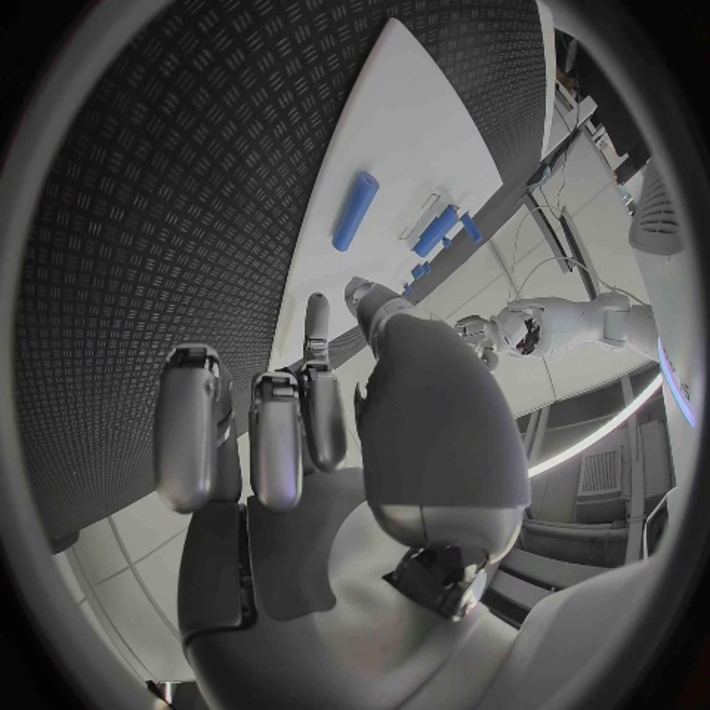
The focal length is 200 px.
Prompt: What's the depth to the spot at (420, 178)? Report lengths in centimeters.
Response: 13.8 centimeters.

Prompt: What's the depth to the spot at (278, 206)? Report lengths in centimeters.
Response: 9.7 centimeters.

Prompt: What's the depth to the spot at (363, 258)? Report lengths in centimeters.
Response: 20.7 centimeters.

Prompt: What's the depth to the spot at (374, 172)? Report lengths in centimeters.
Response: 11.0 centimeters.

